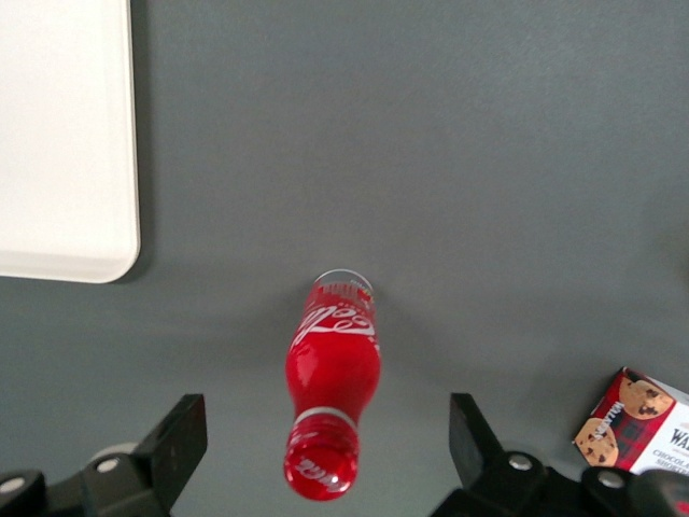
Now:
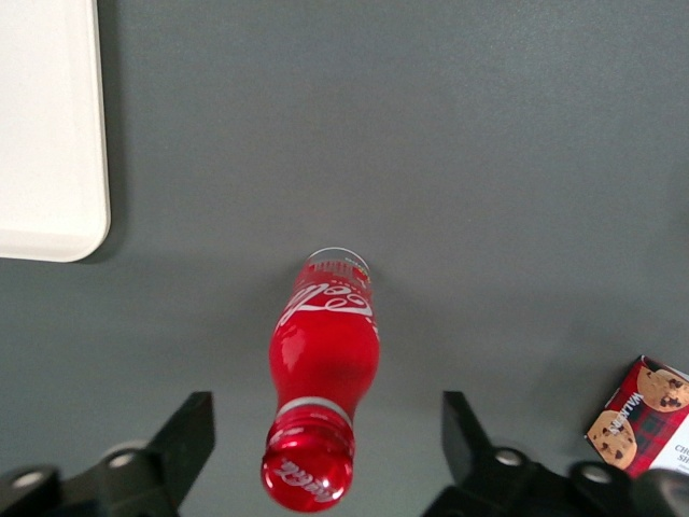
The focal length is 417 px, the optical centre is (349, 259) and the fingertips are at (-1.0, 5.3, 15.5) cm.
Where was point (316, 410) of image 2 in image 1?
[327, 418]
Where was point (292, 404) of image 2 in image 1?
[307, 413]
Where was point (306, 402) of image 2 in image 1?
[318, 411]
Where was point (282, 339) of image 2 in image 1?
[297, 357]
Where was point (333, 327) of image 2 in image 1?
[340, 347]
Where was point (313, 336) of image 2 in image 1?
[324, 354]
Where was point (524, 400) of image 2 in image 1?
[516, 407]
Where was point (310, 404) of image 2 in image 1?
[322, 413]
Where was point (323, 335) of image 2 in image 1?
[332, 353]
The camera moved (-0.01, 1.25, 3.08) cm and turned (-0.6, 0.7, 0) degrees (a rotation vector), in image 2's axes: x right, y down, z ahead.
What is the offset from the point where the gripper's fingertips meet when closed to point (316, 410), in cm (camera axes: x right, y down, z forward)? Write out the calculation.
Same point in image 1: (327, 418)
Lens distortion: small
Without the rotation = (327, 418) rotated by (0.6, -0.7, 0) degrees = (322, 413)
Disparity in x = 322 - 316 = 6 px, too small to triangulate
Estimated depth ≈ 13.6 cm
Right of the camera = (x - centre x) · depth / focal length = (316 - 349) · 13.6 / 417 = -1.1 cm
Down from the camera = (y - centre y) · depth / focal length = (410 - 259) · 13.6 / 417 = 4.9 cm
Offset = (right, down, depth) - fingertips = (-1.1, 4.9, 13.6) - (-1.0, 5.3, 15.5) = (-0.1, -0.4, -1.9) cm
Is that point where the fingertips would close? yes
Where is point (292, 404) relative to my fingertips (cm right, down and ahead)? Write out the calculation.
Same point in image 1: (307, 413)
Lens distortion: small
Without the rotation = (307, 413) rotated by (0.6, -0.7, 0) degrees = (302, 408)
Disparity in x = 302 - 292 = 10 px
Pixels from centre = 302 - 349 = -47 px
Depth = (focal length · move right - pixels from centre · move ahead) / disparity = (417 · (-0.01) - (-47) · 3.08) / 10 = (-4.17 - (-144.76)) / 10 = 140.59 / 10 = 14.1 cm
Right of the camera = (x - centre x) · depth / focal length = (292 - 349) · 14.1 / 417 = -1.9 cm
Down from the camera = (y - centre y) · depth / focal length = (404 - 259) · 14.1 / 417 = 4.9 cm
Offset = (right, down, depth) - fingertips = (-1.9, 4.9, 14.1) - (-1.0, 5.3, 15.5) = (-0.9, -0.4, -1.4) cm
Is that point where the fingertips would close? yes
